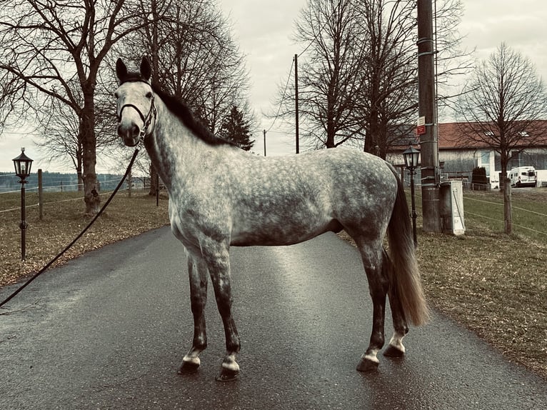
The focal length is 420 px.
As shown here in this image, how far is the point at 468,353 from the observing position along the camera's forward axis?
143 inches

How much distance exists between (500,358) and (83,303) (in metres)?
4.79

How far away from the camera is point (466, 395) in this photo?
9.52 ft

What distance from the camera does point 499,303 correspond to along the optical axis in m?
5.11

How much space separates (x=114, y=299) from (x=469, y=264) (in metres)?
5.91

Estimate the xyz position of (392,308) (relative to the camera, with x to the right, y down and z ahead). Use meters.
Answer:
(1.07, 0.93, 3.76)

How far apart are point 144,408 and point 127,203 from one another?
2241 cm

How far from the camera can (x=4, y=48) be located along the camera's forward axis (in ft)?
45.4

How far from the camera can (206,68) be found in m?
23.2

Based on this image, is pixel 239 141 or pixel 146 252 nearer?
pixel 146 252

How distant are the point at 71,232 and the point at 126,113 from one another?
430 inches

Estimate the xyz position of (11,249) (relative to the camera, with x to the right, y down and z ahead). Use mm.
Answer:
(-5965, 1014, 9523)

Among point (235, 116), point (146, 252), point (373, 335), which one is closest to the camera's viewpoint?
point (373, 335)

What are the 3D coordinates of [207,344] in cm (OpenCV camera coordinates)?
(-61, 128, 384)

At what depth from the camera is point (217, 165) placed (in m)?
3.52

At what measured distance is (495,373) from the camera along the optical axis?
324cm

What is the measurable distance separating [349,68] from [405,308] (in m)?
18.6

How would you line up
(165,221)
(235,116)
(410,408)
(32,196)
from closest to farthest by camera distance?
(410,408) < (165,221) < (32,196) < (235,116)

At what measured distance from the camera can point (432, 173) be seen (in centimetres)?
1059

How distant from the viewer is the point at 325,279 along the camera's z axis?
21.5 ft

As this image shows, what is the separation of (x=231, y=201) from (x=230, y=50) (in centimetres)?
1512

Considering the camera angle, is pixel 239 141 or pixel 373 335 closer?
pixel 373 335

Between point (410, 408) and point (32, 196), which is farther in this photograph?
point (32, 196)
